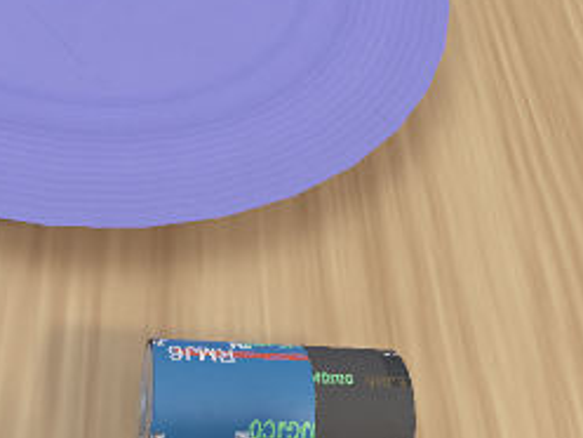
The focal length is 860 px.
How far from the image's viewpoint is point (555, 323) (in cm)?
26.8

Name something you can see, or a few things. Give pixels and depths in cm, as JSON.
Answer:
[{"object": "plate", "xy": [17, 50], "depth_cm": 26.7}, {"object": "battery", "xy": [276, 413], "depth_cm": 19.3}]

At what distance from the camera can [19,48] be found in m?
0.27

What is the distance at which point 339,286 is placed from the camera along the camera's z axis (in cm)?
25.5

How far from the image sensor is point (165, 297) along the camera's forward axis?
23.7cm

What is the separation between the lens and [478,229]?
0.28 m

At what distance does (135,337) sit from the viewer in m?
0.23
